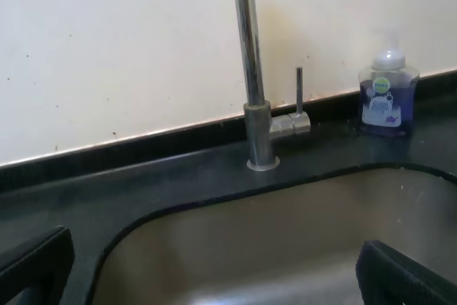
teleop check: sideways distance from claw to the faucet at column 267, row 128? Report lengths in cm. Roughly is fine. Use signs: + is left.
-6
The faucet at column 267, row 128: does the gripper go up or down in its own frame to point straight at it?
down
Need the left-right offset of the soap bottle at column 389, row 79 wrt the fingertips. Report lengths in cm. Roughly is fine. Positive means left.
-23
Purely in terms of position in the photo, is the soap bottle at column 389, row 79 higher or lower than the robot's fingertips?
higher
